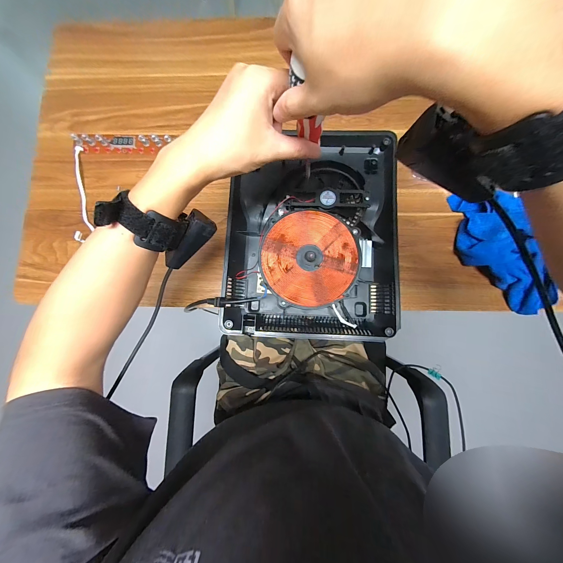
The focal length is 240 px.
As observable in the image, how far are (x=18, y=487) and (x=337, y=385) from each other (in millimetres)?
446

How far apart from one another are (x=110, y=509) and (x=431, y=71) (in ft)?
1.205

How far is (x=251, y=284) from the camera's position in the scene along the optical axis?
406 mm

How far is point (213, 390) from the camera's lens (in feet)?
1.862

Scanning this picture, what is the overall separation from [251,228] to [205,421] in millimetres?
439

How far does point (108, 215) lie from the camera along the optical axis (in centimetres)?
19.6

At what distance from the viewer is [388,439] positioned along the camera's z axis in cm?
32.6

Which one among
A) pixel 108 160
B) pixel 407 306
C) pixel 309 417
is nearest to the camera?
pixel 309 417

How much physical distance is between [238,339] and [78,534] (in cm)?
33.2

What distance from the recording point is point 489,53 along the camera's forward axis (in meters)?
0.091

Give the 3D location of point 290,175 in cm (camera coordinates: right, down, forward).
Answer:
(1.5, -18.5, 41.7)

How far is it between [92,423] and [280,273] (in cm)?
27.2

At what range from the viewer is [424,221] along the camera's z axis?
428 mm

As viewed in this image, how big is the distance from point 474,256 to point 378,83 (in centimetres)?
40.1

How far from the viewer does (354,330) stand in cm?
37.1

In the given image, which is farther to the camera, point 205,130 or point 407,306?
point 407,306

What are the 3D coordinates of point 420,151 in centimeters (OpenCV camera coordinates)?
(9.1, -8.4, 15.5)

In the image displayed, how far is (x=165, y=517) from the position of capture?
214mm

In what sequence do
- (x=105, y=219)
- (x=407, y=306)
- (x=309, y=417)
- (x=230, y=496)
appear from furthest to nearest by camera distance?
1. (x=407, y=306)
2. (x=309, y=417)
3. (x=230, y=496)
4. (x=105, y=219)

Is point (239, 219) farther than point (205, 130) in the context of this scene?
Yes

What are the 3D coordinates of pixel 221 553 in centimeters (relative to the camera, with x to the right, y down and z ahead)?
(-4.6, 20.8, 18.2)

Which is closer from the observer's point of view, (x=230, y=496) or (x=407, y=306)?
(x=230, y=496)

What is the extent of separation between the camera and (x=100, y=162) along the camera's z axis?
466 millimetres
